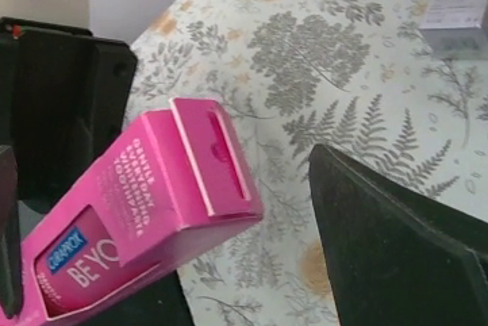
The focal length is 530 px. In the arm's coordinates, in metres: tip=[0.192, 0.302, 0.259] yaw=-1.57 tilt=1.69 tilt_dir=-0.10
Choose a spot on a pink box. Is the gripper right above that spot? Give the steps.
Pink box: pixel (172, 191)
Spot straight below the gripper: (160, 158)
Gap right in the picture: about 0.001 m
Gap up in the picture: about -0.010 m
Picture right, in the arm's axes = (cos(yaw), sin(yaw)) = (cos(-1.57), sin(-1.57)) = (0.001, -1.000)
Picture up, in the arm's axes = (-sin(yaw), cos(yaw)) = (1.000, 0.001)
Move = gap right * picture right + gap up * picture up = 0.001 * (0.001, -1.000) + (-0.010) * (1.000, 0.001) = (-0.010, -0.001) m
New position = tip + move = (0.192, 0.302) + (-0.010, -0.001) = (0.182, 0.301) m
Distance to move = sqrt((-0.010)^2 + (-0.001)^2) = 0.010 m
Lined up (within 0.02 m)? 0.010 < 0.02, so yes
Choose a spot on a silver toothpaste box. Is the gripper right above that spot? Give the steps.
Silver toothpaste box: pixel (472, 10)
Spot straight below the gripper: (160, 158)
Gap right in the picture: about 0.101 m
Gap up in the picture: about 0.204 m
Picture right, in the arm's axes = (cos(yaw), sin(yaw)) = (cos(-1.57), sin(-1.57)) = (0.001, -1.000)
Picture up, in the arm's axes = (-sin(yaw), cos(yaw)) = (1.000, 0.001)
Move = gap right * picture right + gap up * picture up = 0.101 * (0.001, -1.000) + 0.204 * (1.000, 0.001) = (0.204, -0.101) m
New position = tip + move = (0.192, 0.302) + (0.204, -0.101) = (0.396, 0.201) m
Distance to move = sqrt(0.204^2 + (-0.101)^2) = 0.228 m
Lined up (within 0.02 m)? 0.228 >= 0.02, so no
